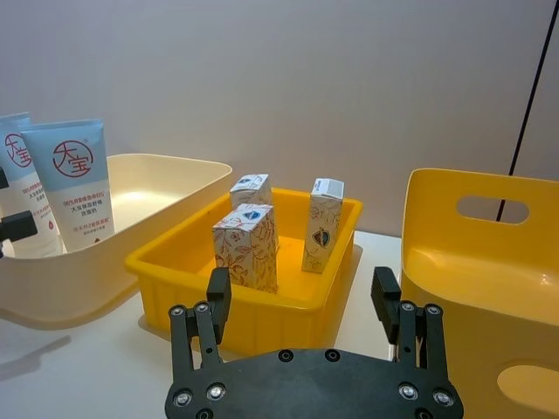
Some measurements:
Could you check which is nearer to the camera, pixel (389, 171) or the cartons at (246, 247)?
The cartons at (246, 247).

